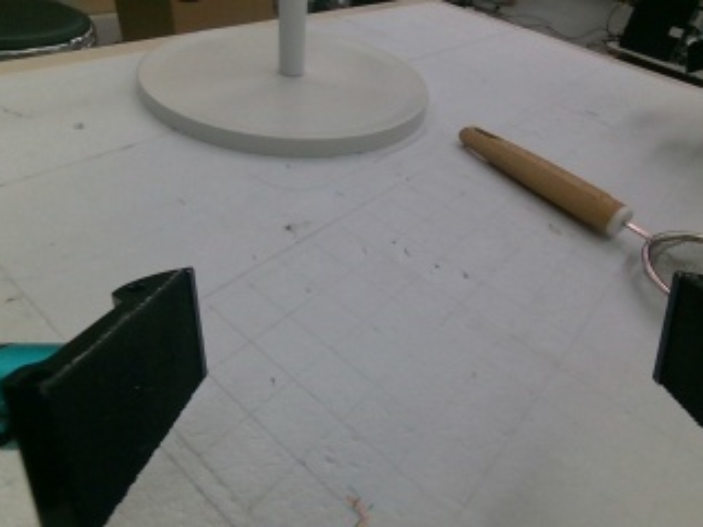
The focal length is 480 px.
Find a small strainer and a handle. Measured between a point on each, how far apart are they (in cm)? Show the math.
Small strainer: at (697, 253), depth ≈ 27.9 cm
Handle: at (594, 207), depth ≈ 26.8 cm
Difference in the image plane ≈ 7.1 cm
Depth difference = 27.9 - 26.8 = 1.1 cm
Distance = sqrt(difference in the image plane^2 + depth difference^2) = sqrt(7.1^2 + 1.1^2) = 7.2 cm
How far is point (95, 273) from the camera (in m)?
0.198
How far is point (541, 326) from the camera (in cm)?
21.3
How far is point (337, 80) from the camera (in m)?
0.363
